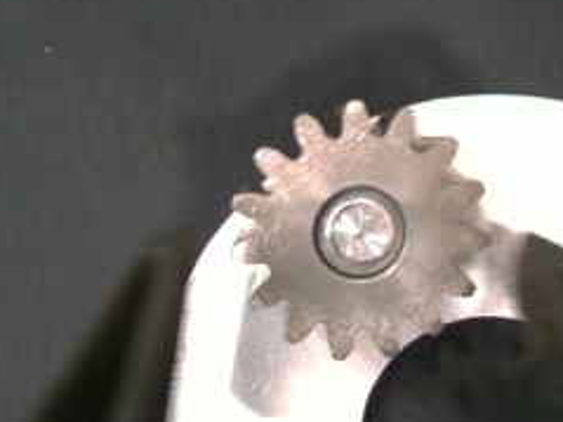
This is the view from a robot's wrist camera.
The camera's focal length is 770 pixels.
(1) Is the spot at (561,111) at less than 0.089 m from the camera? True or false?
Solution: False.
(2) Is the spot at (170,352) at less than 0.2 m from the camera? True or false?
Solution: True.
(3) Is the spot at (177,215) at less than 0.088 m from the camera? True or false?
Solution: False.
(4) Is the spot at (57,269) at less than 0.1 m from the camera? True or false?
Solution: False.
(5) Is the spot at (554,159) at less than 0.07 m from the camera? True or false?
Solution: False.
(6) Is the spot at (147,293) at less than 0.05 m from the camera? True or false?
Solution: False.
